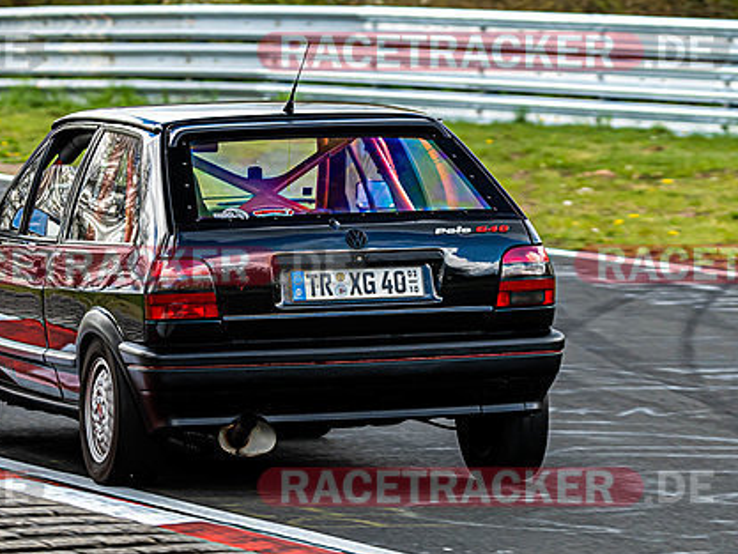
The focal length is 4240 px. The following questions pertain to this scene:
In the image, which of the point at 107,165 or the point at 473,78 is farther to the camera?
the point at 473,78

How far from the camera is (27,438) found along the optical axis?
19.1 m

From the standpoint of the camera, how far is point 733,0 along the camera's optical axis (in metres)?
50.8

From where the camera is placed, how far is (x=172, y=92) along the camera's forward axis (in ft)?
155

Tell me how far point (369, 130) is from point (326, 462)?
1.67m

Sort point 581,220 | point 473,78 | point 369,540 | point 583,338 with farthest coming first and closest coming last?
point 473,78
point 581,220
point 583,338
point 369,540

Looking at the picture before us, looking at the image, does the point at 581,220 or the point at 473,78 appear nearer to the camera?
the point at 581,220

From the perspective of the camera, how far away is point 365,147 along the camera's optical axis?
1693 centimetres

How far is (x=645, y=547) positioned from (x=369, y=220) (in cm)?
210

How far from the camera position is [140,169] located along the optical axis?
16.6 metres

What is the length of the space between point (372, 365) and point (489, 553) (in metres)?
1.56

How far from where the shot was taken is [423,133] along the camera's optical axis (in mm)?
16989

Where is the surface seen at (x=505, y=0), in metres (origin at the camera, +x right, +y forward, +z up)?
(1.63, 50.78, 3.31)

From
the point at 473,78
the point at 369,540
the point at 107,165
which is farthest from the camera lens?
the point at 473,78

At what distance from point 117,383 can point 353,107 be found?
2.15 m

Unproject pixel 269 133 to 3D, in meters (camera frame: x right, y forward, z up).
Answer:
(-0.39, 16.51, 0.56)

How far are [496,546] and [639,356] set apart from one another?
8261mm

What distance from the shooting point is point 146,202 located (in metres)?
16.3

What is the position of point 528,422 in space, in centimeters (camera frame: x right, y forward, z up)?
(64, 1691, -58)

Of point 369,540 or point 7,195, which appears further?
point 7,195

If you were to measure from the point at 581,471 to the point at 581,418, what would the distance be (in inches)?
90.1

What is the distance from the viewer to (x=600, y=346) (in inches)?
922

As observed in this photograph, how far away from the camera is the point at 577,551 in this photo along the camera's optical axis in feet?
47.3
